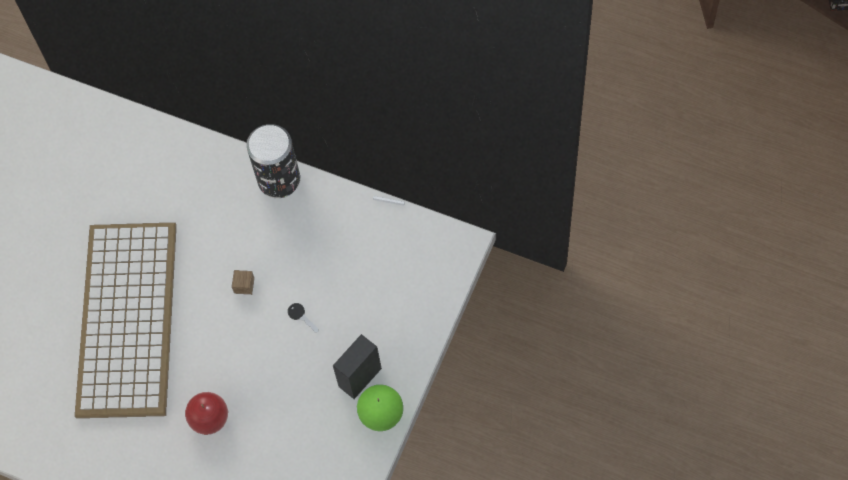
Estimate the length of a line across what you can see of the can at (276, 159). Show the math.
True size ≈ 6.3 cm
Endpoints: (253, 167), (294, 155)
Apparent size = √((294 − 253)² + (167 − 155)²) = 43 px
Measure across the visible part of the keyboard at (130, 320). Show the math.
True size ≈ 12.9 cm
Endpoints: (82, 318), (170, 322)
Apparent size = √((170 − 82)² + (322 − 318)²) = 88 px
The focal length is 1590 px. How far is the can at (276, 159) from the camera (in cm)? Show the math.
Distance from the camera = focal length × true size / apparent size = 1590 × 6.3 / 43 = 233.0 cm
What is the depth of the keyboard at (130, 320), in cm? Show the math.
Distance from the camera = focal length × true size / apparent size = 1590 × 12.9 / 88 = 233.1 cm
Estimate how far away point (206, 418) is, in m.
2.220
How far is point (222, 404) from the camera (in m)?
2.236
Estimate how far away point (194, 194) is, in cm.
242.2
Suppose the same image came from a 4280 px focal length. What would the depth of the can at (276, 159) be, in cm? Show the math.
Distance from the camera = focal length × true size / apparent size = 4280 × 6.3 / 43 = 627.1 cm
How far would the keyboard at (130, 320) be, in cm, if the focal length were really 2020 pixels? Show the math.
Distance from the camera = focal length × true size / apparent size = 2020 × 12.9 / 88 = 296.1 cm
